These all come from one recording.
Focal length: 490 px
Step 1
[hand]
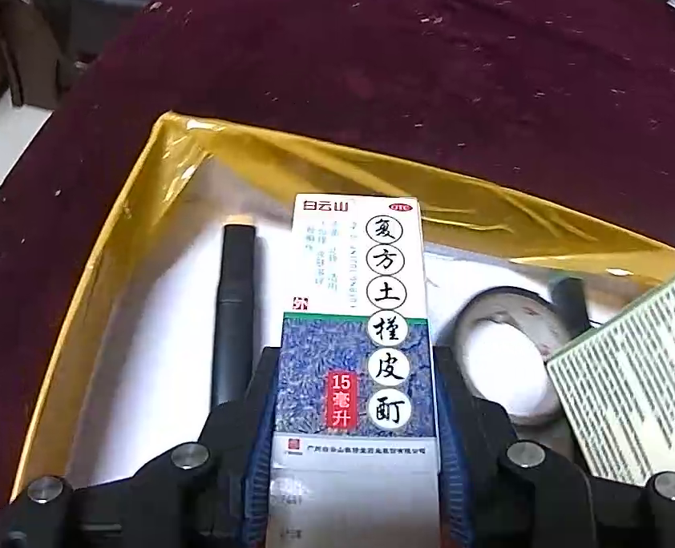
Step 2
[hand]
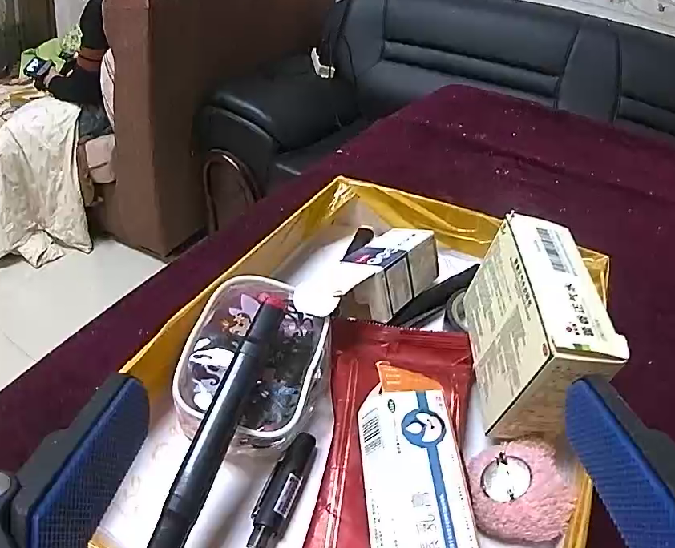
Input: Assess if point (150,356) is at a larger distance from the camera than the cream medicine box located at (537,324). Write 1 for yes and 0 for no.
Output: 1
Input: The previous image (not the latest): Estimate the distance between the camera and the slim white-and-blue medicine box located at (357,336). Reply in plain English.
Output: Maybe 10.9 cm.
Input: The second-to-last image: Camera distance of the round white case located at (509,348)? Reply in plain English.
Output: About 18.2 cm.
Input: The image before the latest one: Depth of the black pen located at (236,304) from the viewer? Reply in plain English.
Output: Looks like 16.0 cm.
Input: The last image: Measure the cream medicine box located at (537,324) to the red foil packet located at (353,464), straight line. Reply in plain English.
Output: My estimate is 10.2 cm.
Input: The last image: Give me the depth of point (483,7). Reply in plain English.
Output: Its depth is about 138.7 cm.
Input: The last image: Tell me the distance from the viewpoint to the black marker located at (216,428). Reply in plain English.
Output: Approximately 20.0 cm.
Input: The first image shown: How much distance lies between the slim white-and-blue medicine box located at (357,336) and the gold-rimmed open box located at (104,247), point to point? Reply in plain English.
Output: They're about 7.8 cm apart.
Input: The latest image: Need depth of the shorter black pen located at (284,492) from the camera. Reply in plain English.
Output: Close to 21.1 cm.
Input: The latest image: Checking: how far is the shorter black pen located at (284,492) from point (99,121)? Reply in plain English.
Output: That's roughly 156.1 cm.
